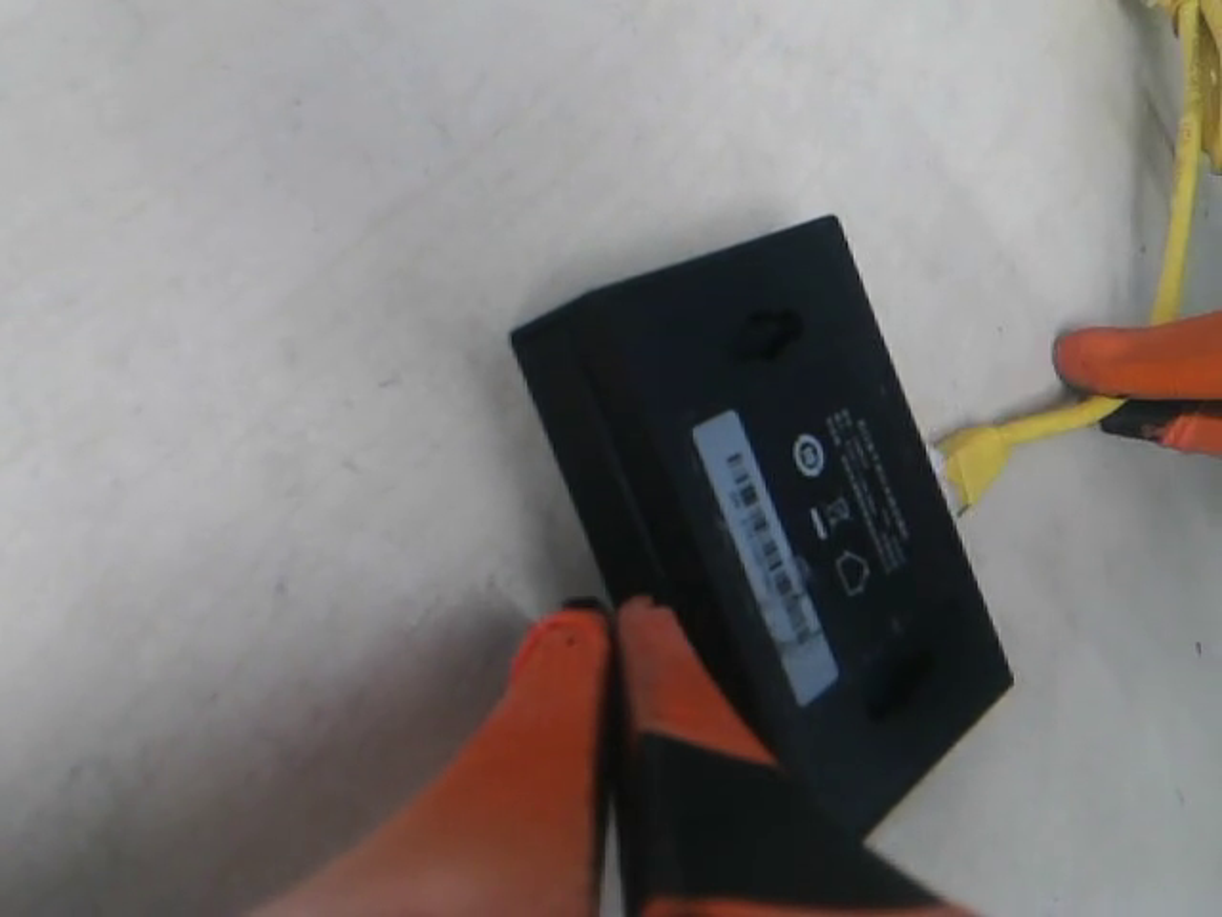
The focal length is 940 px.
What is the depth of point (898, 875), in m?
0.065
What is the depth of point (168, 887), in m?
0.098
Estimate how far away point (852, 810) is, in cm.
12.2
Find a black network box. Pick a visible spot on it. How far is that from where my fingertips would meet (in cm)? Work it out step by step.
Where the fingertips would meet: at (620, 666), depth: about 12.0 cm
Black network box: at (736, 438), depth: about 12.2 cm
Forward = object depth - fingertip depth = 12.2 - 12.0 = 0.2 cm
Right of the fingertips: about 1.5 cm
Down from the fingertips: about -2.9 cm
Total distance = sqrt(forward^2 + right^2 + down^2) = sqrt(0.2^2 + 1.5^2 + (-2.9)^2) = 3.3 cm
